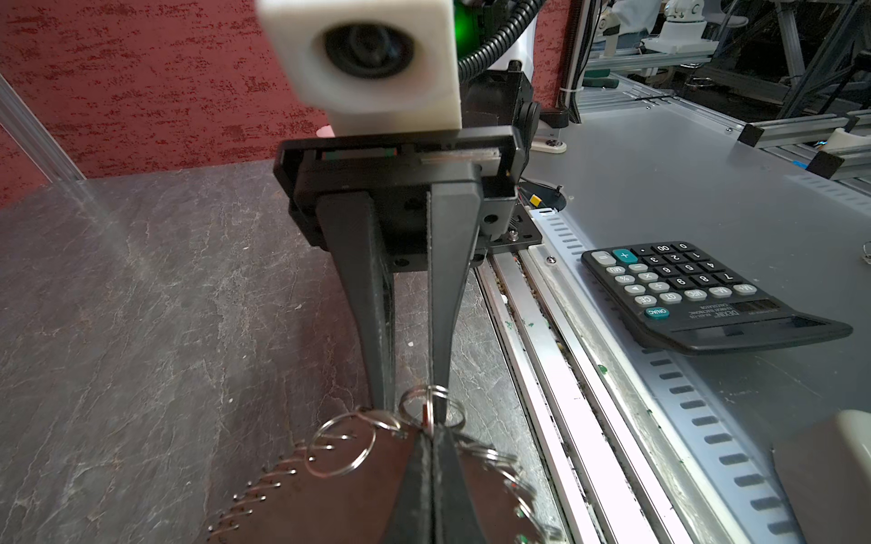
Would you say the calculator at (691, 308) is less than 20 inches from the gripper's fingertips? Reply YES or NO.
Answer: YES
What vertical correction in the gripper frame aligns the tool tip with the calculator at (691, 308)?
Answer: down 1.9 inches
